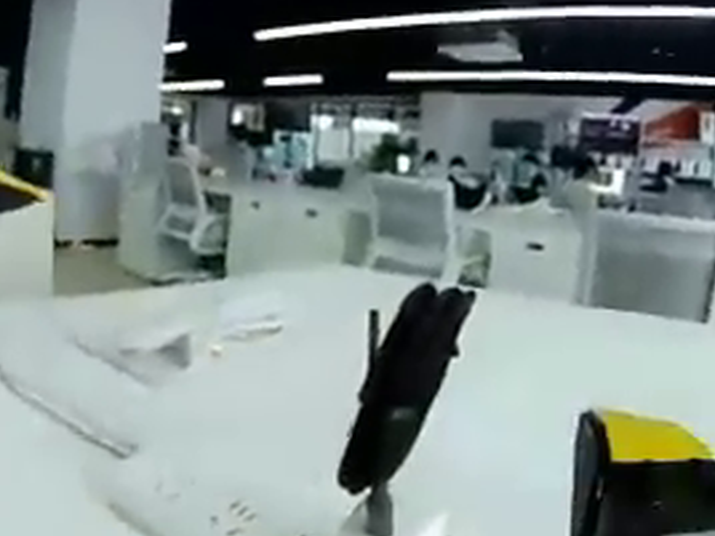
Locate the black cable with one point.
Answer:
[396, 382]

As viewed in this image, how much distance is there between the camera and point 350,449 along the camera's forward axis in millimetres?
202

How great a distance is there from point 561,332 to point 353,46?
4381 mm

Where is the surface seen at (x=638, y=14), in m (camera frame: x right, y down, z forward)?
(2.339, -1.878, 3.790)

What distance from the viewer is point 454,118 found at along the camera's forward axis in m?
4.594

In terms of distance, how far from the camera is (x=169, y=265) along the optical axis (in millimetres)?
3476

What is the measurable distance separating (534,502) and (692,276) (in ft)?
4.147

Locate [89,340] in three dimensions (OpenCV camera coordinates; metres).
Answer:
(-0.291, 0.088, 0.573)

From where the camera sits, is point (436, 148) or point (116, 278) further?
point (436, 148)

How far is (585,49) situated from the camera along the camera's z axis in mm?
4380

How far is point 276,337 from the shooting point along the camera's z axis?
67.9 centimetres

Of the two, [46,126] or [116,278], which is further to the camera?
[46,126]

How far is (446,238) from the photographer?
244.6cm

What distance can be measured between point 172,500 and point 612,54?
5.040 metres

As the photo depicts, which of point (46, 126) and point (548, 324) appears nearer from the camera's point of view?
point (548, 324)

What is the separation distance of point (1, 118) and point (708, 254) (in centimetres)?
575.1

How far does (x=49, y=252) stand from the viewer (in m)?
2.024

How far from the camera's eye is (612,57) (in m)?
4.322
